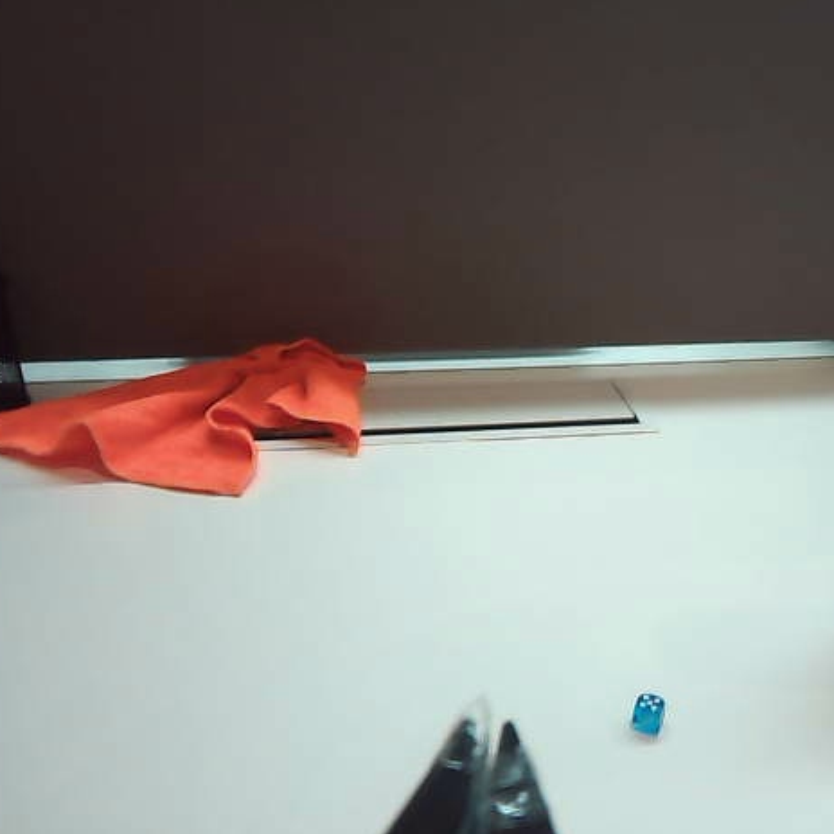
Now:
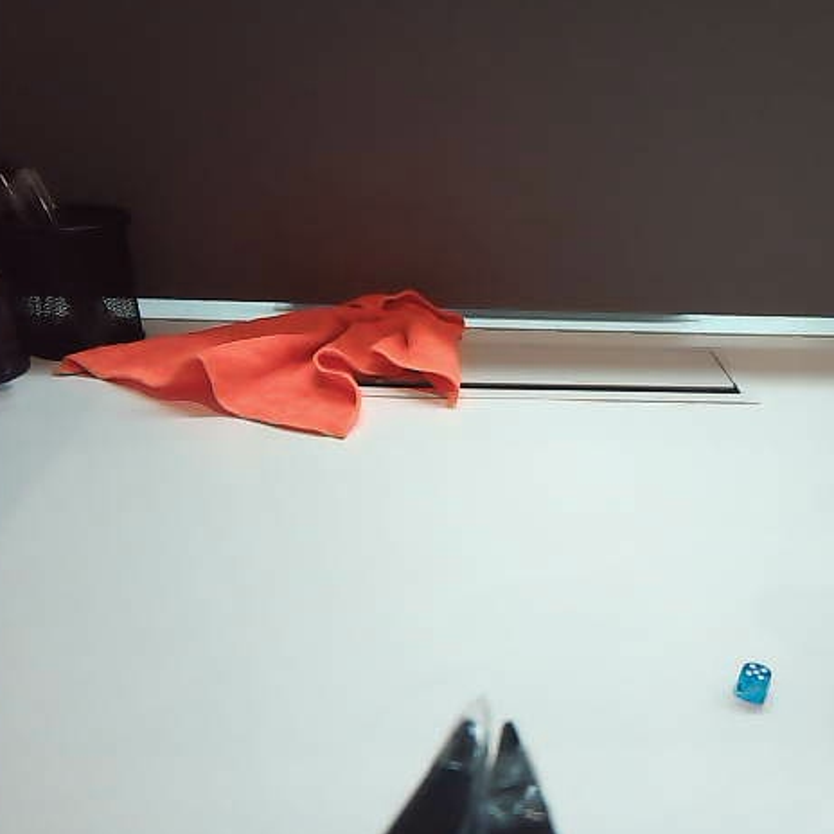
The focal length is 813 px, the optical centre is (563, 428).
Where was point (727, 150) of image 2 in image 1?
[612, 189]
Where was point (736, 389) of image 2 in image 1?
[635, 419]
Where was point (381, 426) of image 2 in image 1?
[280, 480]
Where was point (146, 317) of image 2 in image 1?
[32, 381]
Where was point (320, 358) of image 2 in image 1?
[214, 415]
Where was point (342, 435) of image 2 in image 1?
[238, 493]
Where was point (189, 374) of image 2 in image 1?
[75, 440]
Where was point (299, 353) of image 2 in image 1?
[191, 410]
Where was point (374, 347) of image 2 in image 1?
[271, 400]
